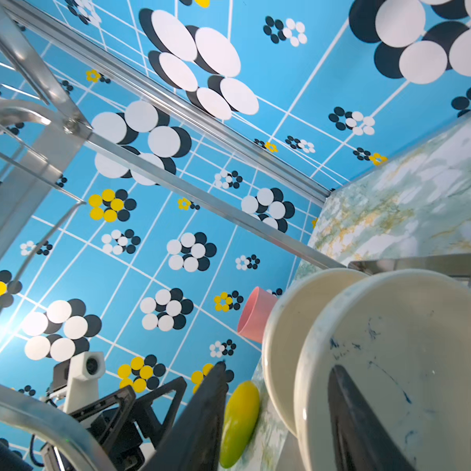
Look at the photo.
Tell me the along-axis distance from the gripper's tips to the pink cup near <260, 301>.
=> approximately 270 millimeters
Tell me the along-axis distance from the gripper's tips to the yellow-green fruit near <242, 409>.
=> approximately 216 millimeters
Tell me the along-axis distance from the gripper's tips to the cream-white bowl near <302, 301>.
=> approximately 83 millimeters
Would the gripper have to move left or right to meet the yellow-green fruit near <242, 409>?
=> left
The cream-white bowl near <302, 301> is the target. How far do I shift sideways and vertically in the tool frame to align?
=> 23 millimeters to the right and 37 millimeters down
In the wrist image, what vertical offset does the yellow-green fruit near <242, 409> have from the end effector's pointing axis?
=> 374 millimeters down
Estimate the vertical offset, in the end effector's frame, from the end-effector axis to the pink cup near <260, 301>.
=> 197 millimeters down
